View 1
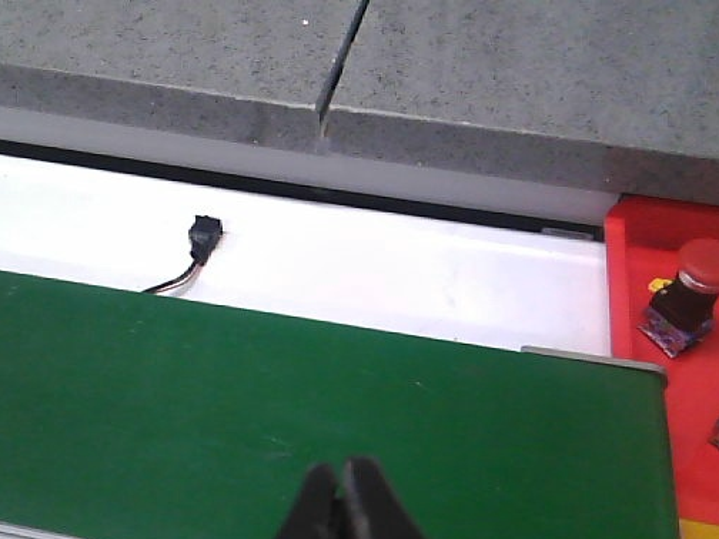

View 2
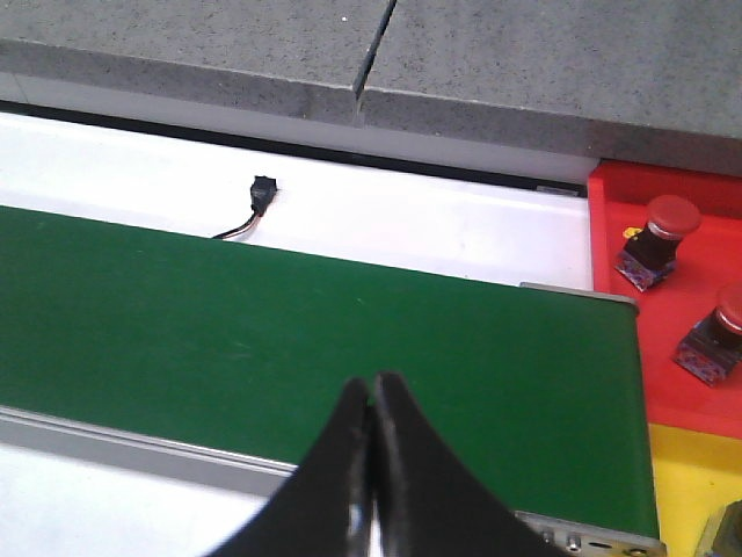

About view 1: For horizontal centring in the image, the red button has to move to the left.
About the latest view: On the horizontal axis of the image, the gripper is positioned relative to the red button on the left.
